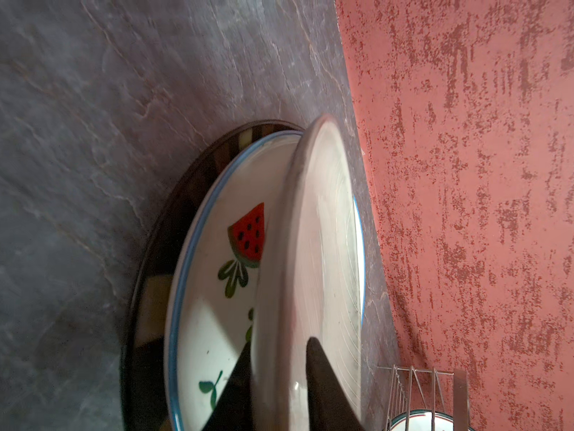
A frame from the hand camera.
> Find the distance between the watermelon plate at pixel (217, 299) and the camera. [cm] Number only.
11.9
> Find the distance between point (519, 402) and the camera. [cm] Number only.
44.5
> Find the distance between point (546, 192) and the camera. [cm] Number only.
29.7
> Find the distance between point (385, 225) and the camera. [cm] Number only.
43.0
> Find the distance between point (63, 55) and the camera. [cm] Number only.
9.0
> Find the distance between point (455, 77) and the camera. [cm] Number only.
29.3
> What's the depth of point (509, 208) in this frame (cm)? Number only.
32.4
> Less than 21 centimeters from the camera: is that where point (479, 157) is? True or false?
false
